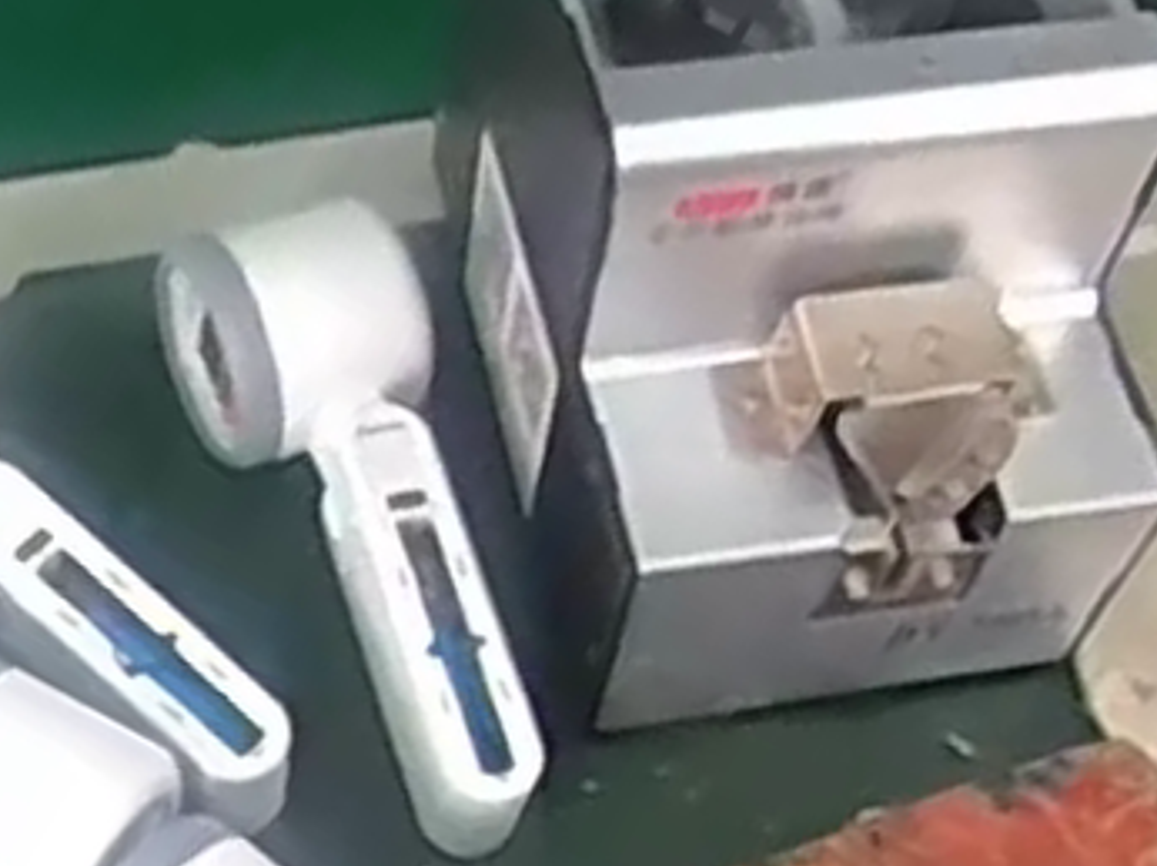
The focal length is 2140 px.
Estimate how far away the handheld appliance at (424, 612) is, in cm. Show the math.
Edge pixels: (272, 215), (445, 854)
Actual span ~ 15.7 cm
Span in pixels = sqrt((445 - 272)**2 + (854 - 215)**2) = 662 px
Distance from the camera = focal length * actual span / span in pixels = 2140 * 15.7 / 662 = 50.8 cm
